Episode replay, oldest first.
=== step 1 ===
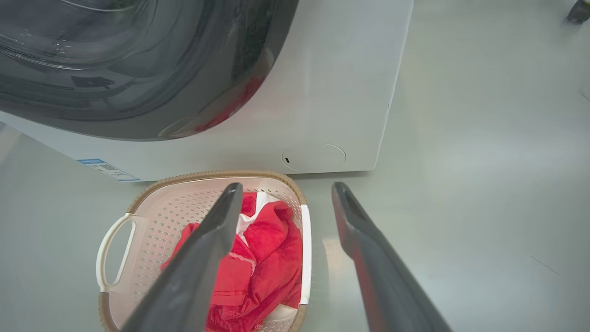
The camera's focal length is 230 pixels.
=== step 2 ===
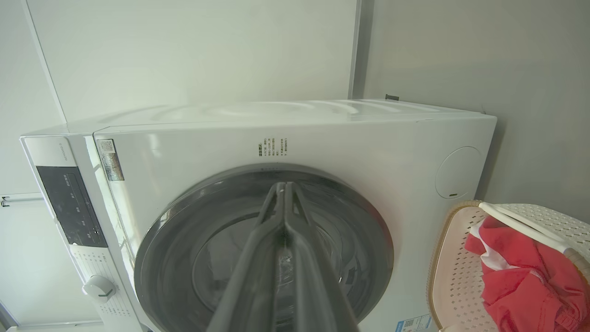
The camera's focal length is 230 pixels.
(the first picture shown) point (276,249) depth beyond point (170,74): 11.7 cm
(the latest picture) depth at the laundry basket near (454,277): 46.6 cm
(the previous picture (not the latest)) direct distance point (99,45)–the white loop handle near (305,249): 31.1 cm
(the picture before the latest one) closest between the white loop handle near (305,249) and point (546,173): The white loop handle near (305,249)
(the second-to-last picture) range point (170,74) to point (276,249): 26.7 cm
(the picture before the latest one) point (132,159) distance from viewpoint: 44.3 cm
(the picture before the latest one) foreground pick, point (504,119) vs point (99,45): Point (99,45)
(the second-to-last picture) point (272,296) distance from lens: 32.2 cm
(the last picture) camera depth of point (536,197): 38.7 cm
